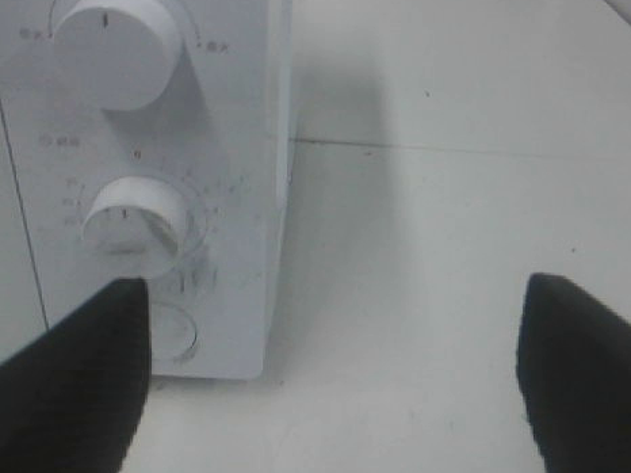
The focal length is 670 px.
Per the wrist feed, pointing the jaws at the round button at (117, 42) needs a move up.
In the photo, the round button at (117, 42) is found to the left of the gripper.
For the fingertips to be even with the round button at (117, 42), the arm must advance 107 millimetres.
